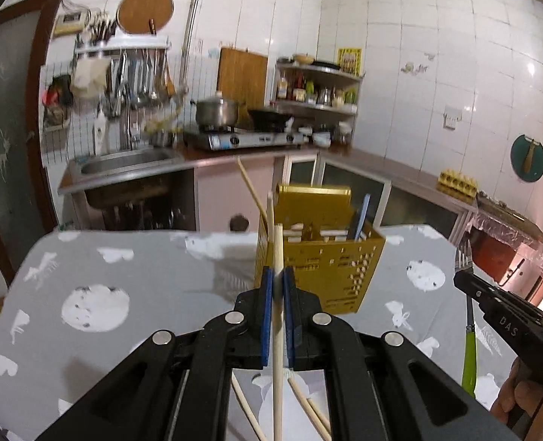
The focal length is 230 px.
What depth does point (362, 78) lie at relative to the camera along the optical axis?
1645 millimetres

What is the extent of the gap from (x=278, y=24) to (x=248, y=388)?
222.8 centimetres

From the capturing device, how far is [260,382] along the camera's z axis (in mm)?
215

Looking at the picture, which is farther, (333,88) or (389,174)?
(333,88)

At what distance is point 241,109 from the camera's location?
159.2 centimetres

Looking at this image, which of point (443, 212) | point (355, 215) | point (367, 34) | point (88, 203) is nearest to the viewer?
point (355, 215)

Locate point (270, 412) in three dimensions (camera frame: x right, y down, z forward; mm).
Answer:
(-3, 200, 180)

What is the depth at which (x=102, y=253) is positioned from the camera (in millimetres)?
350

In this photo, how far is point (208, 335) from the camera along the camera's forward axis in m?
0.067

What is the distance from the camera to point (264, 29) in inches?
55.49

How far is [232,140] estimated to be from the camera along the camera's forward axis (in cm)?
113.3

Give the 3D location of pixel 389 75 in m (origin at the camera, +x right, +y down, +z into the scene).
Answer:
(0.966, -1.195, 1.468)

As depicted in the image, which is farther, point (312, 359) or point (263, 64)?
point (263, 64)

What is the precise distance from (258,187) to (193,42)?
1091 millimetres

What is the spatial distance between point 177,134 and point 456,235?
69.32 inches

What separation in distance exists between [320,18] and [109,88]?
208.6 centimetres

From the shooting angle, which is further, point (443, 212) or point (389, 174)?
point (389, 174)

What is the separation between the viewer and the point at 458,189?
44.27 inches

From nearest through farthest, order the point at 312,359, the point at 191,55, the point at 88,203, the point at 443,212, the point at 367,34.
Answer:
the point at 312,359 < the point at 88,203 < the point at 443,212 < the point at 191,55 < the point at 367,34

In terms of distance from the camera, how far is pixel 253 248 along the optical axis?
0.436m

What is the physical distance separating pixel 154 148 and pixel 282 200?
1185mm

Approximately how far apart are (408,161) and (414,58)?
2.922 ft

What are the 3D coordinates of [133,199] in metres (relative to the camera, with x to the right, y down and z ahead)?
(-0.617, -0.092, 0.904)
